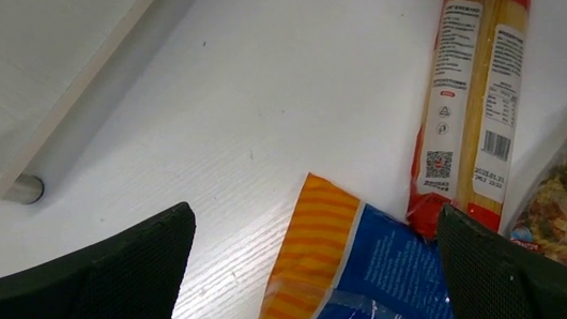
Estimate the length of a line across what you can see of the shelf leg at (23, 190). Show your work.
Physical span ≈ 2.5 cm
Edges: (21, 204), (27, 174)
Apparent span = sqrt((27 - 21)^2 + (204 - 174)^2) = 31 px
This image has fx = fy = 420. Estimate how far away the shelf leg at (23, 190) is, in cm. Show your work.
Depth = focal length * physical span / apparent span = 420 * 2.5 / 31 = 33.9 cm
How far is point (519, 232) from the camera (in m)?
0.34
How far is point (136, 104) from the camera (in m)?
0.39
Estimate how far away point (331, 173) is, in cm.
37.5
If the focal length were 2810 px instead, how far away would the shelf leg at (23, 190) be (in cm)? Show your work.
Depth = focal length * physical span / apparent span = 2810 * 2.5 / 31 = 226.6 cm
